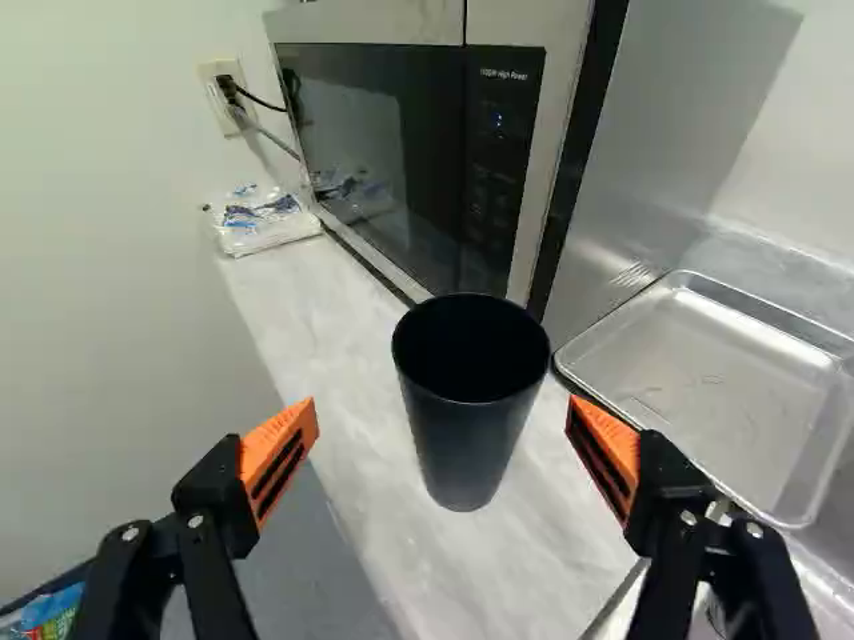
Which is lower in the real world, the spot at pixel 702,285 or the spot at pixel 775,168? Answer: The spot at pixel 702,285
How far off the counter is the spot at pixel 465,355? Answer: 12.7 cm
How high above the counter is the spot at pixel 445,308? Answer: 16.6 cm
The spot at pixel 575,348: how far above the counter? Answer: 2.6 cm
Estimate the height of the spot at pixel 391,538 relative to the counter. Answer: 0.0 cm
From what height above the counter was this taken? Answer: 29.8 cm
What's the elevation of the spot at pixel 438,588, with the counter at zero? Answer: 0.0 cm
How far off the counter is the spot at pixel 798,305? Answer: 3.8 cm
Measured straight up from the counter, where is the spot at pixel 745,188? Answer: 15.1 cm
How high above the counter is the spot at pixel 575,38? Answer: 30.2 cm
